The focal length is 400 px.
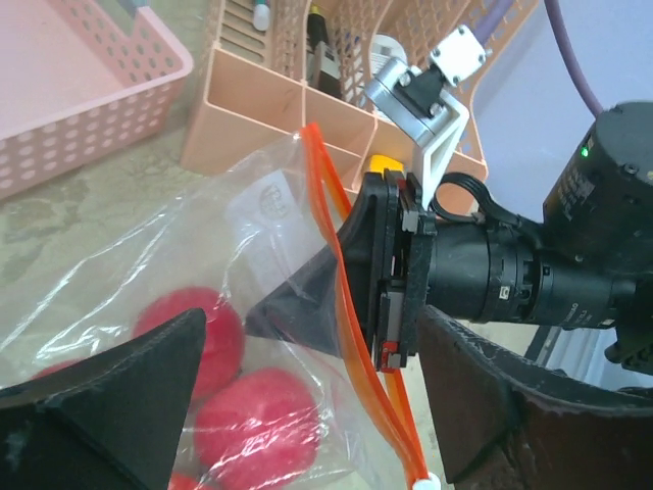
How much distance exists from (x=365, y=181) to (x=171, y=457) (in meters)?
0.143

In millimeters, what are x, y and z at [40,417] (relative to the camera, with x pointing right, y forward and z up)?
(-47, 63, -27)

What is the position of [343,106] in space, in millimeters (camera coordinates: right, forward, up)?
(11, 375, 134)

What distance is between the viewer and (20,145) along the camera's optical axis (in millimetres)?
239

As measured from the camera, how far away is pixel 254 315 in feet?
0.796

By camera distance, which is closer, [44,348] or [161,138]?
[44,348]

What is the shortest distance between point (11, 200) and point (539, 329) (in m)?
0.607

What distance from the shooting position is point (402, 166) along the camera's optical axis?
45.3 centimetres

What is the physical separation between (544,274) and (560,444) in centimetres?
15.6

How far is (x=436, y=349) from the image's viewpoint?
123 millimetres

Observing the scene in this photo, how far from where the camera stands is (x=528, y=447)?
0.068 meters

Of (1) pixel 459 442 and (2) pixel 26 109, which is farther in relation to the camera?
(2) pixel 26 109

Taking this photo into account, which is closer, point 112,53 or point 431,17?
point 112,53

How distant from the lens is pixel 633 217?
0.151 meters

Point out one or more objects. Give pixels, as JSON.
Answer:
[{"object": "orange zip strip", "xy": [332, 230]}]

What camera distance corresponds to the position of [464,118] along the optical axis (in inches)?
7.13

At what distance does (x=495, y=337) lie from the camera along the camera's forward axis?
1.635 ft
